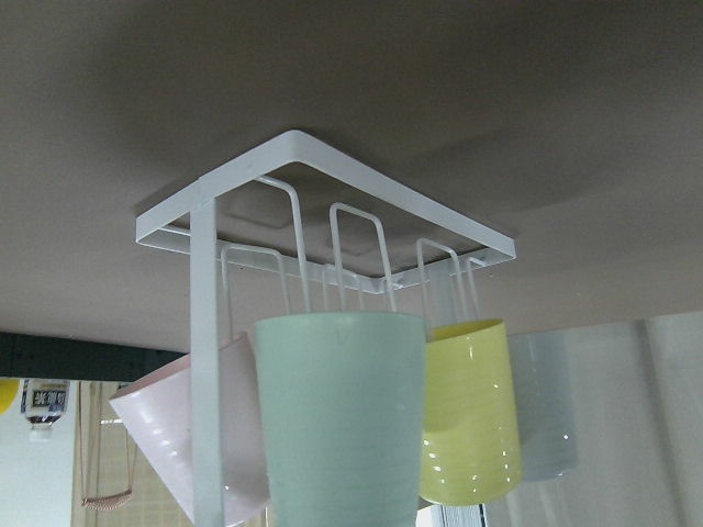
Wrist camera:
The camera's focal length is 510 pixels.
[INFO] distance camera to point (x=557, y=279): 52 cm
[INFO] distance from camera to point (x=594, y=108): 22 cm
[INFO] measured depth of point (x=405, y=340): 20 cm
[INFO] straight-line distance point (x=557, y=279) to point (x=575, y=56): 37 cm
